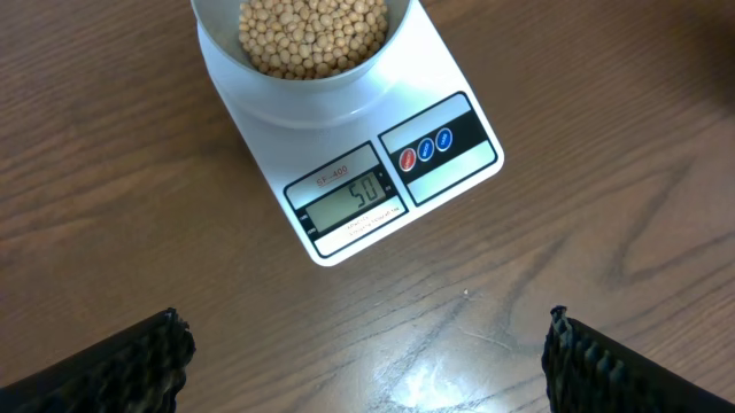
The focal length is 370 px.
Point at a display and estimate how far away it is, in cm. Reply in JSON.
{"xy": [361, 194], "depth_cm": 25.0}
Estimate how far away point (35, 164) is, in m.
0.264
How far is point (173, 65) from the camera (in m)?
0.272
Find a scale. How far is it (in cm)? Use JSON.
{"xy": [371, 145], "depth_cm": 25.0}
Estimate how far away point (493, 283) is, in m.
0.266
